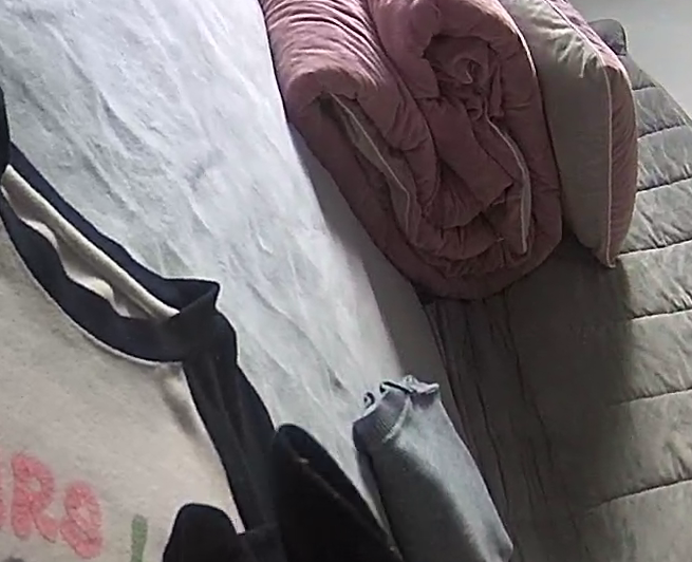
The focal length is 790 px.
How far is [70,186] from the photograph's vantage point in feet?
1.09

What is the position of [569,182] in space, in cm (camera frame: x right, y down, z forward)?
(33.5, -15.1, 114.2)

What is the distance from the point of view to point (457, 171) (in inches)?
42.11

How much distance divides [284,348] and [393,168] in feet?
1.78

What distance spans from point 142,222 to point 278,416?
5.52 inches

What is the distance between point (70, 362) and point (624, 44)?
1691 millimetres

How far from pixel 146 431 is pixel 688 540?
2.819ft

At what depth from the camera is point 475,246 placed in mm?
1178

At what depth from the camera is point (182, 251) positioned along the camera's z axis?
1.370 feet

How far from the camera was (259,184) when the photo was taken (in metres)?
0.63

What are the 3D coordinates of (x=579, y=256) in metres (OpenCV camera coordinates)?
(0.382, -0.048, 1.252)

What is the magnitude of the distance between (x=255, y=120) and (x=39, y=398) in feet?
1.67

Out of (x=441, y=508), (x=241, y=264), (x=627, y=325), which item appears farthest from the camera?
(x=627, y=325)

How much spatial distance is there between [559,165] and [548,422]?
36.5 cm

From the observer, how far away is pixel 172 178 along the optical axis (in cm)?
45.0

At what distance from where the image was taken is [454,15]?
36.92 inches

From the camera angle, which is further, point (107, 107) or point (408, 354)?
point (408, 354)

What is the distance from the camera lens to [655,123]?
146.9 centimetres

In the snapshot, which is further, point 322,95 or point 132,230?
point 322,95

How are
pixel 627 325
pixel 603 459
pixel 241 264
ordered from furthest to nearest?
pixel 627 325 → pixel 603 459 → pixel 241 264

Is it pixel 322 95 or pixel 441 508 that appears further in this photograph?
pixel 322 95

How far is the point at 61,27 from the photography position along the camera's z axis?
1.285 ft

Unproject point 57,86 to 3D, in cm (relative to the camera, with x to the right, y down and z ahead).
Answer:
(-13.5, -9.8, 35.8)
